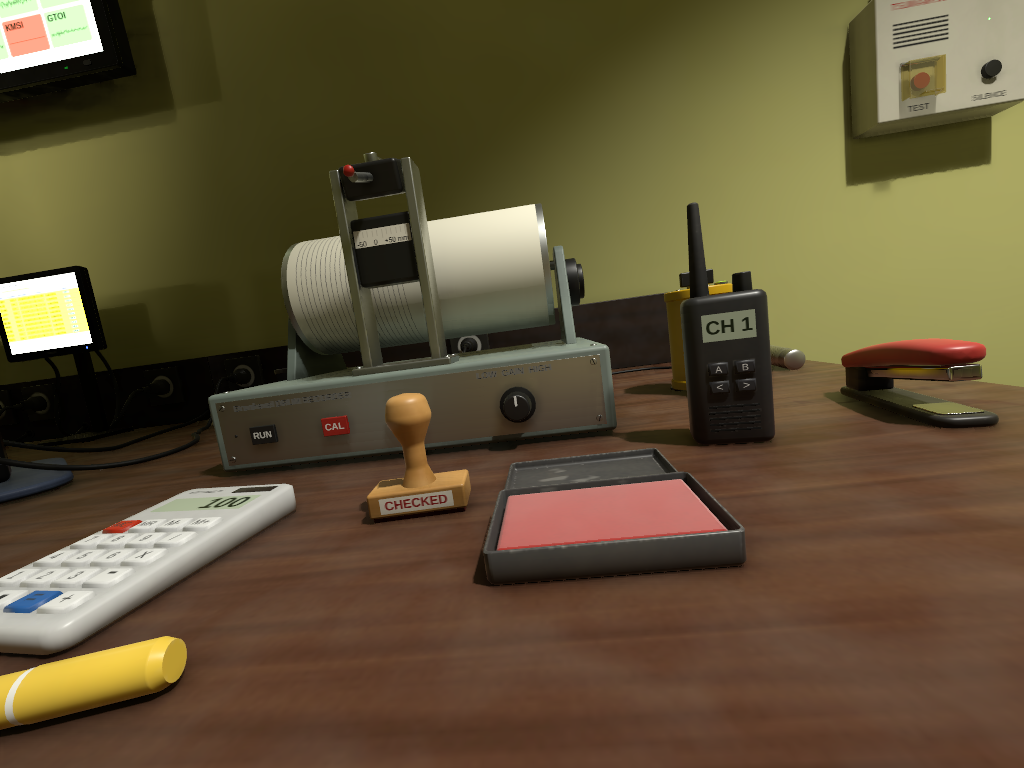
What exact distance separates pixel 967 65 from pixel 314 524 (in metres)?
1.272

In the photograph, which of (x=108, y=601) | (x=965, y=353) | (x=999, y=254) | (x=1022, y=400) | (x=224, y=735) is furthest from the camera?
(x=999, y=254)

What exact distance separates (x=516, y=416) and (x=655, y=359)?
595 millimetres

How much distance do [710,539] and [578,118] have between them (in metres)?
0.959

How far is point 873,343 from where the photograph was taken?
0.910 metres

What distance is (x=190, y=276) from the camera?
3.304 ft

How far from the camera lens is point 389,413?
0.261m

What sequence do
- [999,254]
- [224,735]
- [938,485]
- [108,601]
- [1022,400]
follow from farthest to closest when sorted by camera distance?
1. [999,254]
2. [1022,400]
3. [938,485]
4. [108,601]
5. [224,735]

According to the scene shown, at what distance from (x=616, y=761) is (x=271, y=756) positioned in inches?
3.73

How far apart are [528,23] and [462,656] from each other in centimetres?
112.0

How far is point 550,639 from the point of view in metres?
0.148

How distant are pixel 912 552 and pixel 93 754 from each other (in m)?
0.291

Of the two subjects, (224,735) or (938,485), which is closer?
(224,735)

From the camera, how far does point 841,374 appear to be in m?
0.530

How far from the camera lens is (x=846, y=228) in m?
0.884

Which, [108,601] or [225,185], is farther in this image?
[225,185]

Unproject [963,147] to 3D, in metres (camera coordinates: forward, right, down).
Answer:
(0.848, 0.908, -0.475)

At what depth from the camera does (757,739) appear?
0.105 m

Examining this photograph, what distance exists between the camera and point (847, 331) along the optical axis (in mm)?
911

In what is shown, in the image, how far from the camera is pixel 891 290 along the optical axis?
35.17 inches

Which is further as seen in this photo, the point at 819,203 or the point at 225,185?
the point at 225,185

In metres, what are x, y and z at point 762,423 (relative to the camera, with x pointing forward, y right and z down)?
(0.314, 0.186, 0.029)

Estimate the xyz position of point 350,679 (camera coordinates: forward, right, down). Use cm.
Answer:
(14.2, -5.4, 9.9)
